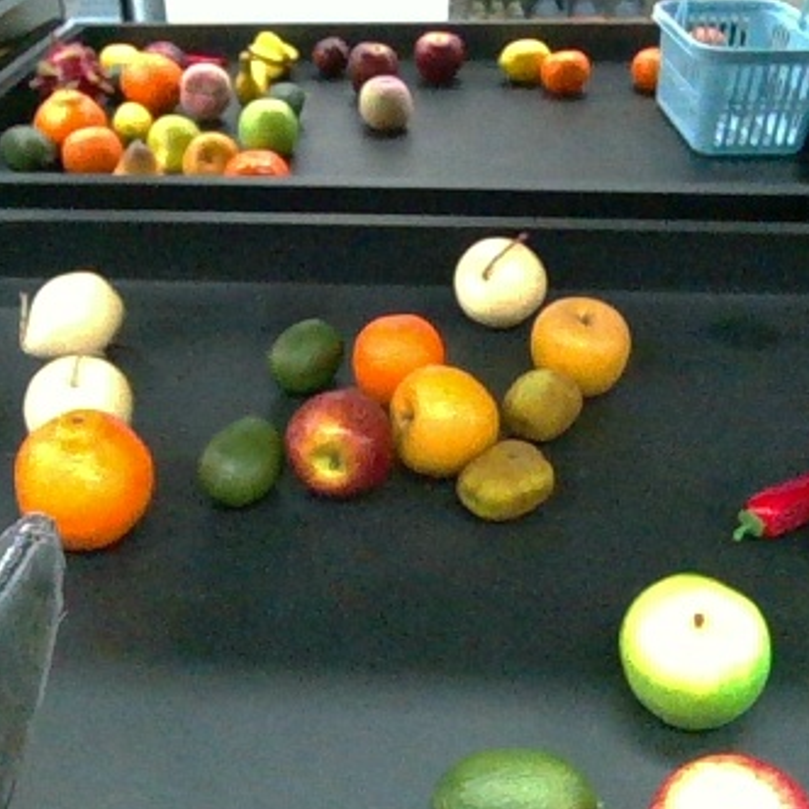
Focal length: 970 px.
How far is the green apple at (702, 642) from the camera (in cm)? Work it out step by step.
Actual size: about 8.5 cm
Edge pixels: (642, 703), (747, 598)
Size in pixels = sqrt((747 - 642)^2 + (703 - 598)^2) = 148 px
Distance from the camera = focal length * actual size / size in pixels = 970 * 8.5 / 148 = 55.7 cm
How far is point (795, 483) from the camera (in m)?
0.703
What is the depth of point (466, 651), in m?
0.606
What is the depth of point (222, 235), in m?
0.996
